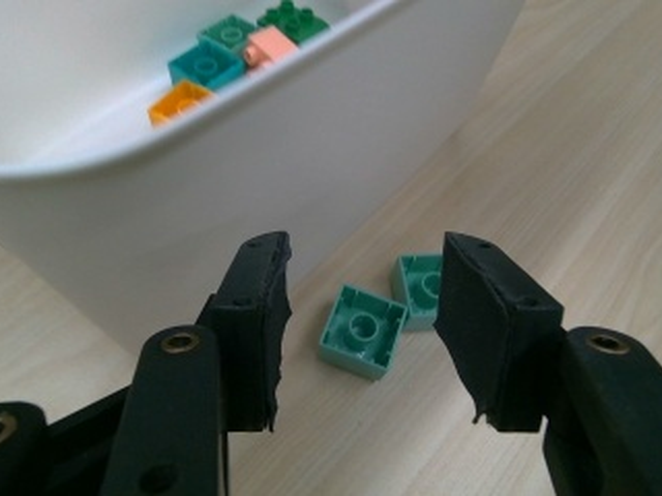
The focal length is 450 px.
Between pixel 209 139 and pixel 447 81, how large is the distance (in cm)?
13.2

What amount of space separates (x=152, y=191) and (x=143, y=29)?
221 millimetres

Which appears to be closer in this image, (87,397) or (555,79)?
(87,397)

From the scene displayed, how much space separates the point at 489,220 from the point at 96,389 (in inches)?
8.59

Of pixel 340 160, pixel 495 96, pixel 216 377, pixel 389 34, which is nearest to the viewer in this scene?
pixel 216 377

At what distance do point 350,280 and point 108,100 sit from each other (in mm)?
179

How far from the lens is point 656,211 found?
10.76 inches

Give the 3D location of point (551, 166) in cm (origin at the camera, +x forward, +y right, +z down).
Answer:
(28.4, 14.0, -5.2)

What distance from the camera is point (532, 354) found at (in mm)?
76

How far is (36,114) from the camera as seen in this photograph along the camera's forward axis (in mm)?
236

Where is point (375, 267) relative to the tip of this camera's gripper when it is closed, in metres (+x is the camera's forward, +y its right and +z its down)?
(0.123, 0.015, 0.003)

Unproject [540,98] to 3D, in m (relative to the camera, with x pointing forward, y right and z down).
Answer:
(0.317, 0.148, -0.106)

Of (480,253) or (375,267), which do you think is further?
(375,267)

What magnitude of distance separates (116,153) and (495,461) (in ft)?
0.635

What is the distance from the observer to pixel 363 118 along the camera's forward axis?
0.461 ft

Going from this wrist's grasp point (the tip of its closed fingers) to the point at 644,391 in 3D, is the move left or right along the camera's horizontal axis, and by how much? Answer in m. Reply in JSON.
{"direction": "right", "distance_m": 0.033}

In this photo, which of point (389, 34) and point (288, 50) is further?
point (288, 50)

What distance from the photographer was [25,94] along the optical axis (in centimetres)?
22.6

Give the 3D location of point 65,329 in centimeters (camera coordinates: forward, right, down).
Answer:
(20.5, -12.3, 3.8)

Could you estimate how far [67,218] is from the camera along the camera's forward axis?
0.085 meters

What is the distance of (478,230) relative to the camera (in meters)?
0.255

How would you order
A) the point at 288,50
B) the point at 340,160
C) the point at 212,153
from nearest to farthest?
1. the point at 212,153
2. the point at 340,160
3. the point at 288,50

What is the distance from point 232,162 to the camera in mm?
101

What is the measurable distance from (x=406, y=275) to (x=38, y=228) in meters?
0.169

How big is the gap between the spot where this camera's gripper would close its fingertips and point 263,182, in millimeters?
36

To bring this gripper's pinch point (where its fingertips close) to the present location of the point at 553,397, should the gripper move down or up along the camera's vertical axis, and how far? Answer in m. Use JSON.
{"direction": "down", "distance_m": 0.018}

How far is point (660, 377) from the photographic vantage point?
0.205 ft
